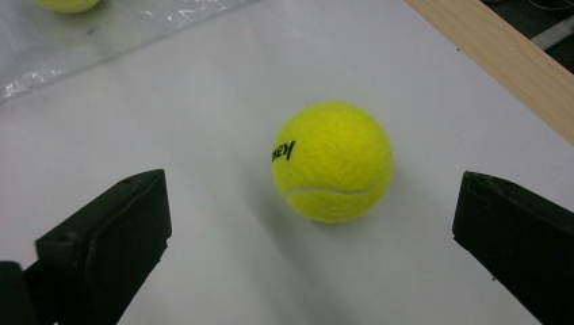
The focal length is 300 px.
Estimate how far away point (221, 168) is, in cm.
19.2
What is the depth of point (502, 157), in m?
0.205
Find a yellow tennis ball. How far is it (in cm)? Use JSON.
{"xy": [332, 163], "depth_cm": 12.9}
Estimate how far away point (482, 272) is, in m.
0.174
